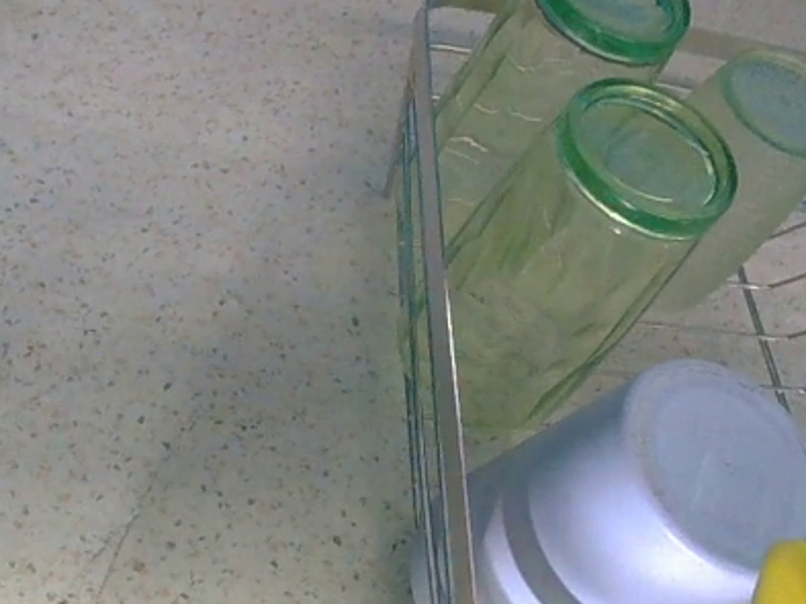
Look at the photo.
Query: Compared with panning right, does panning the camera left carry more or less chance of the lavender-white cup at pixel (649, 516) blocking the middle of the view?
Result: less
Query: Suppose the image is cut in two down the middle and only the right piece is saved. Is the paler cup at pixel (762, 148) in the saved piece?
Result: yes
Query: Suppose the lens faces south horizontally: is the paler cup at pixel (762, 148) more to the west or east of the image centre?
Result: west
